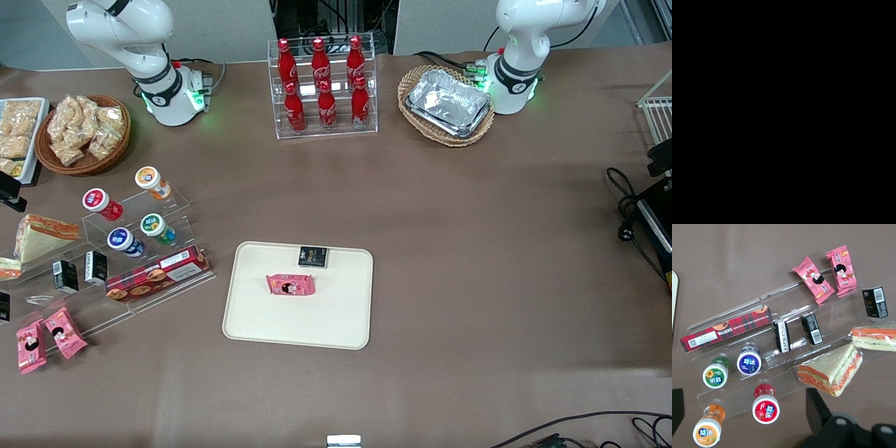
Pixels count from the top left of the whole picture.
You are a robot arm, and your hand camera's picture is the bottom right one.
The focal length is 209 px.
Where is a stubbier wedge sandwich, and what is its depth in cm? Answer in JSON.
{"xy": [830, 371], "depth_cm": 39.6}
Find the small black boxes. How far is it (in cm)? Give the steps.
Location: (875, 301)
Opposite edges: (872, 289), (878, 318)
Span in the image = √((878 - 872)² + (318 - 289)²) = 30 px
Physical span ≈ 7.2 cm
Depth = focal length · physical span / span in the image = 209 · 7.2 / 30 = 50.2 cm
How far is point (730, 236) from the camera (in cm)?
61.3
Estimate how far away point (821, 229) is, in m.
0.612
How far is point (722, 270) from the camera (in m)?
0.620
